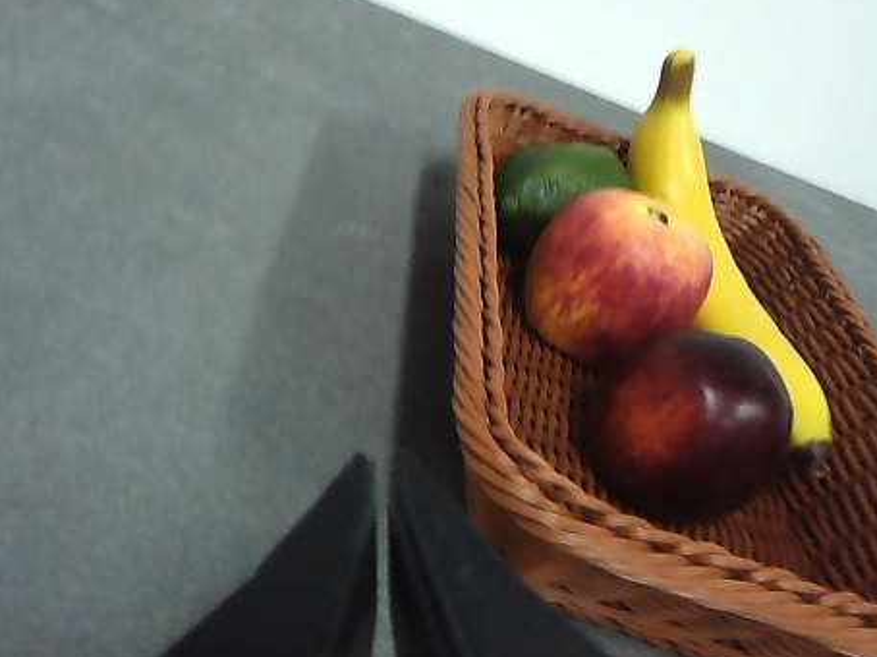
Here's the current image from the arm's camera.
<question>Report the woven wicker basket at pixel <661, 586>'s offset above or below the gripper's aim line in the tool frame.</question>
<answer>8.0 cm down</answer>
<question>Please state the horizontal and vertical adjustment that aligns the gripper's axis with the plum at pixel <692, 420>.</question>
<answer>9.7 cm right, 7.3 cm down</answer>
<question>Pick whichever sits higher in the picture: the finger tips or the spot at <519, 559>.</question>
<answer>the finger tips</answer>
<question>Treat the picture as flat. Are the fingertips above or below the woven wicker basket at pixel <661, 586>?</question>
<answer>above</answer>
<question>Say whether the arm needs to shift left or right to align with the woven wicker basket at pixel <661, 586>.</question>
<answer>right</answer>
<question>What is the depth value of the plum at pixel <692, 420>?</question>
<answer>around 28.0 cm</answer>
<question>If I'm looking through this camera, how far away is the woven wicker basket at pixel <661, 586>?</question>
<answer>around 22.0 cm</answer>
